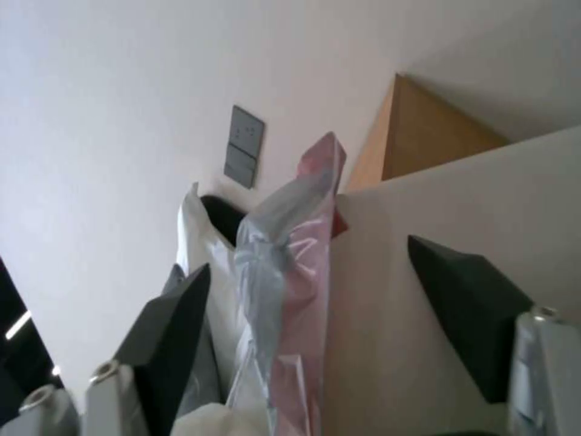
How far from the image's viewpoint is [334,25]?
0.576 metres

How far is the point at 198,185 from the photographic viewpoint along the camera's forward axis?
91.8 cm

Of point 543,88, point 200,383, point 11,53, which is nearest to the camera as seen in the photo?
point 543,88

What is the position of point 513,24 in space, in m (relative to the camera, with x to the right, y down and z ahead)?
(0.371, -0.244, 0.479)

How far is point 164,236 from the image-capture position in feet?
3.641

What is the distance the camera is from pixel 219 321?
79.5cm

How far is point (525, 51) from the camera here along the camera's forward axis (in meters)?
0.491

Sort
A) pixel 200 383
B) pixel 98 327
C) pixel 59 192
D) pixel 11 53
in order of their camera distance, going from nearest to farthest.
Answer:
pixel 200 383 < pixel 11 53 < pixel 59 192 < pixel 98 327

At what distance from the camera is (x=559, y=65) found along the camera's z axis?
0.484 meters

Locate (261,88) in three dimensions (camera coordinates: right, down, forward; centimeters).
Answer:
(-6.8, -23.5, 69.4)

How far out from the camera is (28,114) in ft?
3.410

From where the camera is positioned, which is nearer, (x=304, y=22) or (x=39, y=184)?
(x=304, y=22)

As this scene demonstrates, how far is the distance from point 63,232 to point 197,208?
0.950 m

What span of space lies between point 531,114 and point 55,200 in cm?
163.1

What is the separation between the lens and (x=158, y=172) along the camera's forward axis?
0.955 metres

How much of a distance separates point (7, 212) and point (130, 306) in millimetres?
711

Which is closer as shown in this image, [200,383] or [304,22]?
[304,22]

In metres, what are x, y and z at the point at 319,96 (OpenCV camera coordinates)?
(0.066, -0.207, 0.654)

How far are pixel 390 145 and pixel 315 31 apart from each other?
0.292m

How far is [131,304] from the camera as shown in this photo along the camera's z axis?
4.895 feet

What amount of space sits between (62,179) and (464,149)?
1387mm

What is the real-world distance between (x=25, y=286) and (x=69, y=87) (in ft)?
4.909

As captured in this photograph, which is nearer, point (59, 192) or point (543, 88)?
point (543, 88)
